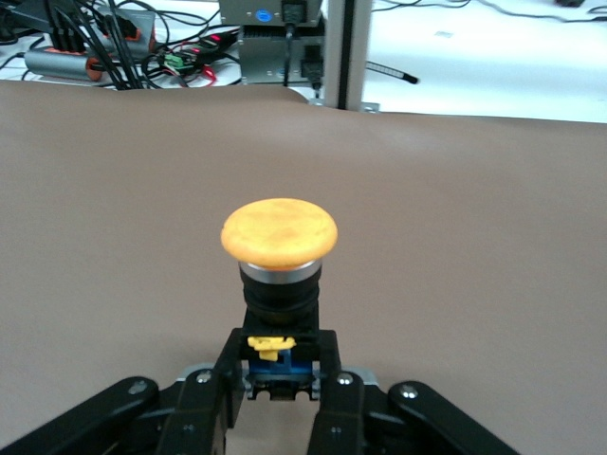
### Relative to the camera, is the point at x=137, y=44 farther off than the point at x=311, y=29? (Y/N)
Y

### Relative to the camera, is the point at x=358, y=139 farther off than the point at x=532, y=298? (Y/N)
Y

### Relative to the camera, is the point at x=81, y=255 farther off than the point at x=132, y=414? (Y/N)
Y

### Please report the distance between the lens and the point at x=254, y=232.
That's 4.6 inches.

